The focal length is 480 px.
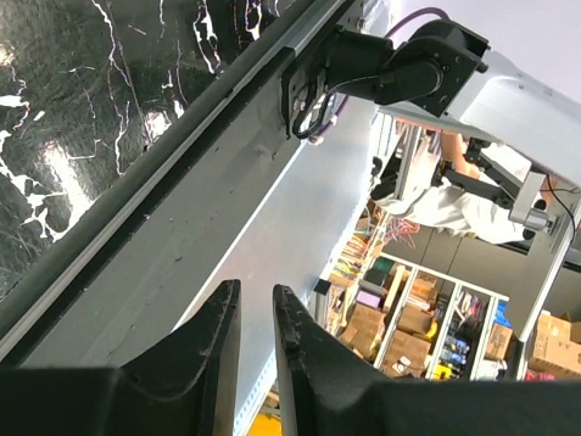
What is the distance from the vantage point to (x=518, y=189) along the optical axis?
1.070 meters

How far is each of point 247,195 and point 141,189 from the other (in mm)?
155

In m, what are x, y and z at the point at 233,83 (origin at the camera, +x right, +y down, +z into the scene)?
(-0.045, -0.104, 0.368)

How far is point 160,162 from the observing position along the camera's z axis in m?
0.306

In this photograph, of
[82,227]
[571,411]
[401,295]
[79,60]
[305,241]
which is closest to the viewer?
[571,411]

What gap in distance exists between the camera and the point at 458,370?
147.11 inches

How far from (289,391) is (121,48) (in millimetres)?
216

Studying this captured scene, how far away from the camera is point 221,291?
0.126 m

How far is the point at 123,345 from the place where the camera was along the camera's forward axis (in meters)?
0.325

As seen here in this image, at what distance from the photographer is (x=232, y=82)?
0.366m

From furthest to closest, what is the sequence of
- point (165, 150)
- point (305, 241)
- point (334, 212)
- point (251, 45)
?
point (334, 212), point (305, 241), point (251, 45), point (165, 150)

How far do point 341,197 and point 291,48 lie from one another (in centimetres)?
42.5

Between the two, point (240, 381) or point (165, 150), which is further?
point (240, 381)

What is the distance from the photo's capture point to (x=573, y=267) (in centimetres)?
464.2

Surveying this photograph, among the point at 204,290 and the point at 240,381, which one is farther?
the point at 240,381

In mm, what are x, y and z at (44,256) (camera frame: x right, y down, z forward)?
(-127, 20, 236)

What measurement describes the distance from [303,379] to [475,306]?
169.48 inches

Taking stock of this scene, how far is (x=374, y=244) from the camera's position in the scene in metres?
3.850

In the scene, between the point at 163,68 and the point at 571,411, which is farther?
the point at 163,68

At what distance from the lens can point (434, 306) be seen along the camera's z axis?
400.8 centimetres

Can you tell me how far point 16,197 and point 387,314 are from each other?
384.2cm

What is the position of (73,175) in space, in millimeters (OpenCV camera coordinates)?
(-111, -22, 236)

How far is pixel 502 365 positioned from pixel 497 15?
3.645 m
